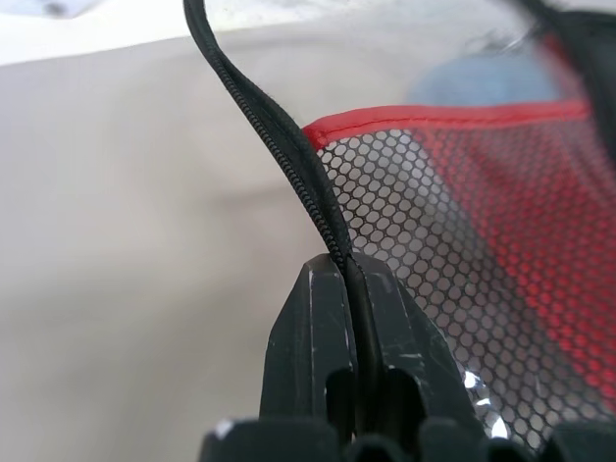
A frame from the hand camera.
**How far is the point at 380,274 located from the point at 351,426, in millimeters?**
~29mm

**Compare the depth of the point at 326,193 and the point at 267,383; which is closer to the camera?**
the point at 267,383

**distance from camera to the point at 351,426, in millimeters?**
~64mm

**I want to know how far the point at 351,318 is from the camera. I need it in millimeters.**
~72mm

**Camera distance of the point at 380,274, in millimeters?**
~78mm

